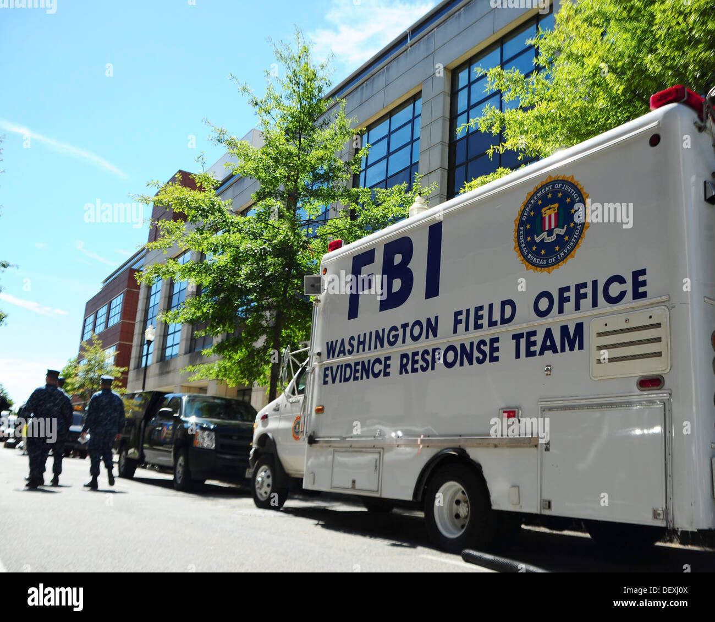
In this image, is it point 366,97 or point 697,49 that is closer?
point 697,49

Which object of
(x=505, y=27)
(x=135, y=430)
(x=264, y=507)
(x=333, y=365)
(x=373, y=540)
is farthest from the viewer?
(x=505, y=27)

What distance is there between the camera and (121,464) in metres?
15.2

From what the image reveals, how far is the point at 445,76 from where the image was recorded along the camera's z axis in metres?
20.9

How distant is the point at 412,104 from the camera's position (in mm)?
22688

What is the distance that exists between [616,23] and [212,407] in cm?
1015

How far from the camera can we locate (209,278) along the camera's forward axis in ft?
53.0

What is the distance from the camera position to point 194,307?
661 inches

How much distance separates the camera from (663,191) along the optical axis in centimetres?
502

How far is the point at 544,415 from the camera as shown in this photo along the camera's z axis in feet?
18.1

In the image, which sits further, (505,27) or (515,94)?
(505,27)

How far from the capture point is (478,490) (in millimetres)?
5996

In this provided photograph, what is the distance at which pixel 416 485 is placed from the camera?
22.1ft

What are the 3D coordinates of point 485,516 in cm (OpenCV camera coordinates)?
(116, 185, 589)

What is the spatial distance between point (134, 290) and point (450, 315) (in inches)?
2305

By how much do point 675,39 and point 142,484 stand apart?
41.0 feet

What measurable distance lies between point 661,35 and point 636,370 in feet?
21.1

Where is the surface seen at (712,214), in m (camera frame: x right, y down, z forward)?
(2.72, -0.74, 5.02)

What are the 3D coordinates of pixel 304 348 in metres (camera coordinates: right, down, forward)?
(-0.79, 0.56, 9.80)

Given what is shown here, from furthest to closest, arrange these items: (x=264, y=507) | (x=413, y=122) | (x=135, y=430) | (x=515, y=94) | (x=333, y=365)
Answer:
(x=413, y=122) > (x=135, y=430) > (x=515, y=94) > (x=264, y=507) > (x=333, y=365)

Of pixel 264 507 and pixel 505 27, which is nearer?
pixel 264 507
